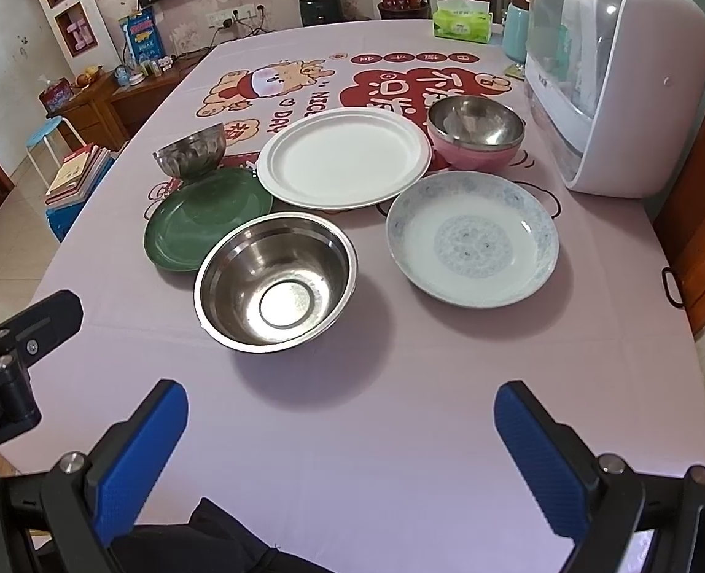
How far back from the lens is the surface at (420,102)? Measure in inches.
Depth: 21.7 inches.
How far back from the lens is the surface at (255,463)? Measure in inches.
Depth: 11.0 inches.
How far back from the lens is the surface at (473,45)? Measure in inches.
Depth: 26.9 inches.
How far back from the lens is the surface at (463,505)? Measure in inches.
Depth: 9.6 inches.
